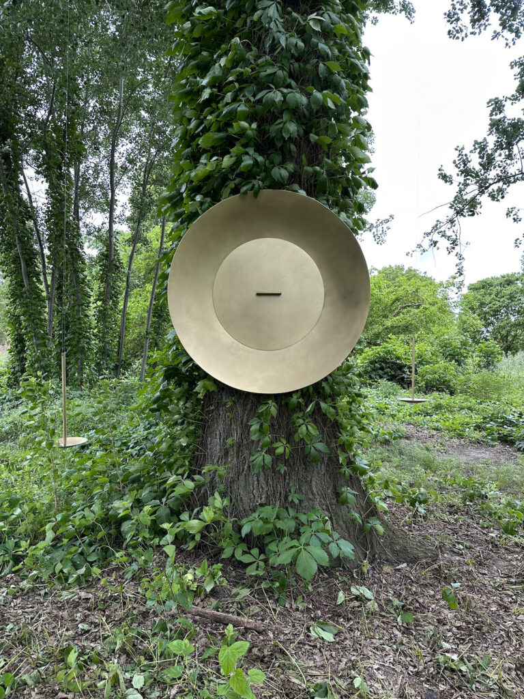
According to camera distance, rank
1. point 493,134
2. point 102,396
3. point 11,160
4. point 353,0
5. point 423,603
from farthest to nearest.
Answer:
point 11,160
point 493,134
point 102,396
point 353,0
point 423,603

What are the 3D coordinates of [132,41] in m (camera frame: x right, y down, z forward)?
(-1.41, -3.36, 4.40)

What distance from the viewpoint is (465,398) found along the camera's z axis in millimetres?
7480

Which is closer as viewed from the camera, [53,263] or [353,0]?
[353,0]

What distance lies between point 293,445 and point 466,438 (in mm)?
4005

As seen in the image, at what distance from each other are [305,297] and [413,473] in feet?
7.79

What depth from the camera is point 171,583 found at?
5.12 ft

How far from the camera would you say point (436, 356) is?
36.0ft

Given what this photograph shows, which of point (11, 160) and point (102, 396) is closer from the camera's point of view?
point (102, 396)

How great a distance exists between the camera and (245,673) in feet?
4.39

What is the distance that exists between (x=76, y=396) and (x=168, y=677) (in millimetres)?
6071

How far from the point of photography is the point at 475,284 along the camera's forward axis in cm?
2194

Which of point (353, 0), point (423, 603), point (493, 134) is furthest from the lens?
point (493, 134)

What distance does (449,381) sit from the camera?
9383 mm

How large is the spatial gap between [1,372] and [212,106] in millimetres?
9917

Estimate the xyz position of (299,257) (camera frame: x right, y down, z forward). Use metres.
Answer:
(0.17, -0.42, 1.84)

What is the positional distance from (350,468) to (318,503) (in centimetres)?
25

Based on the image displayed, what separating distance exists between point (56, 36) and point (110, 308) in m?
4.95

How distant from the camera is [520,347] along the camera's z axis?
17.8 metres

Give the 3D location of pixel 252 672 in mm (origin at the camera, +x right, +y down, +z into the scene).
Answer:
(-28, 898, 1122)

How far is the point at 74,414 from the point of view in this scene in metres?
4.70

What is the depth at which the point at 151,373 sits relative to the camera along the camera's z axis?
240cm

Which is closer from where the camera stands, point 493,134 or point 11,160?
point 493,134
